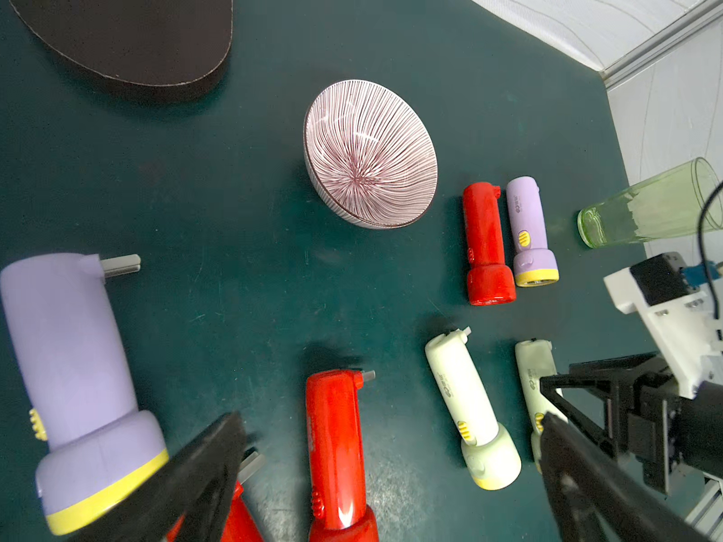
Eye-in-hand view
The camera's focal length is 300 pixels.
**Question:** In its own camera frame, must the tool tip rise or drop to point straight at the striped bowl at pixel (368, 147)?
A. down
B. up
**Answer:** B

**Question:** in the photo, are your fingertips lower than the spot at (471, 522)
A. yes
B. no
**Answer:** B

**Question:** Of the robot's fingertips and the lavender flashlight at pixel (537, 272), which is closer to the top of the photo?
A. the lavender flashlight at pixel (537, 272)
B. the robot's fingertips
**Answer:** A

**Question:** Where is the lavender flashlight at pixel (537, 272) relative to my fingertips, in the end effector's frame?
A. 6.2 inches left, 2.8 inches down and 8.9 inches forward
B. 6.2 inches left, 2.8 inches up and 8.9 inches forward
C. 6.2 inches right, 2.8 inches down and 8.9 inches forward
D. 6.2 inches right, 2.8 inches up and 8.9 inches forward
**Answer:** C

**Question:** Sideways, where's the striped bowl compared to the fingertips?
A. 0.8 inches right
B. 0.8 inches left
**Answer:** B

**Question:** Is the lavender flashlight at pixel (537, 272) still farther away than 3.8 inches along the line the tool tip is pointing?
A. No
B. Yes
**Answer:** B

